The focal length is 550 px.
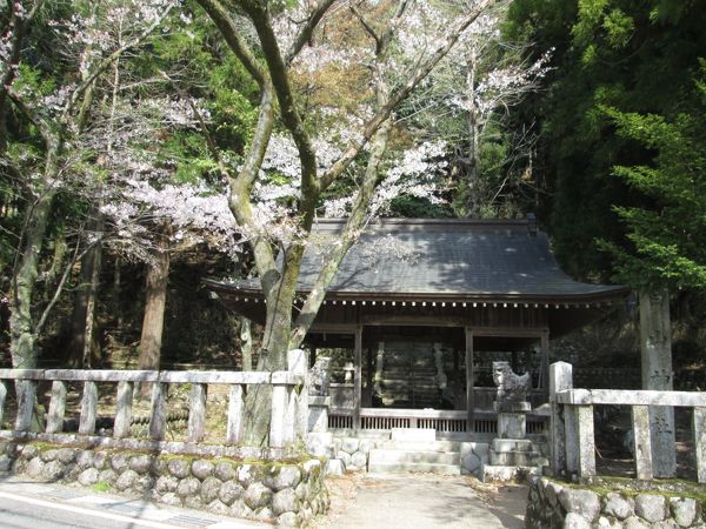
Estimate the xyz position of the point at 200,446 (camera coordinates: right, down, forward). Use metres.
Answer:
(-1.76, 2.10, 6.43)

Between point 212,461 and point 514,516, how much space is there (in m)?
4.04

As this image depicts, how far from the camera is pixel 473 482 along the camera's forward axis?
9524 mm

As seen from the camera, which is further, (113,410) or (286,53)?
(113,410)

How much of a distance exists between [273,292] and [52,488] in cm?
349

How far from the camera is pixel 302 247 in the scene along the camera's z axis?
7530 mm

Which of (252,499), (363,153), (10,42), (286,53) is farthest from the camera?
(363,153)

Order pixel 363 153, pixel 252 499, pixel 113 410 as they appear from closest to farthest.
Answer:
pixel 252 499 → pixel 113 410 → pixel 363 153

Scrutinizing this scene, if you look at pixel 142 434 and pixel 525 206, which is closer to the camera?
pixel 142 434

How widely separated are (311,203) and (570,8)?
8.66 meters

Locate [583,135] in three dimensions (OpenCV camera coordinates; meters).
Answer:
(4.65, -2.60, 11.08)

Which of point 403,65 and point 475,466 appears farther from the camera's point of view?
point 403,65

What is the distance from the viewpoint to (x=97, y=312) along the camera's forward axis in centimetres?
2149

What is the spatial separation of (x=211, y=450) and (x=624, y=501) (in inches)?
170

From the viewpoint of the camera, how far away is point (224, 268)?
22.7m

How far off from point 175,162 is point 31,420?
6.99 meters

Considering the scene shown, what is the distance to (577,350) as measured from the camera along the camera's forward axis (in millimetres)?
22328

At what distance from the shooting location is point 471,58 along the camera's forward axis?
19003mm

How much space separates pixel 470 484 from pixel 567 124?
26.7ft

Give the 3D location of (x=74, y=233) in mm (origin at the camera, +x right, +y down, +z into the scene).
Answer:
(-5968, -669, 11985)

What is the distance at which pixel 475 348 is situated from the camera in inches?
595

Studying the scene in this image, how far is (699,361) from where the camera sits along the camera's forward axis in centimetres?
1888

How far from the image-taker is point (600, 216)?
40.6 ft
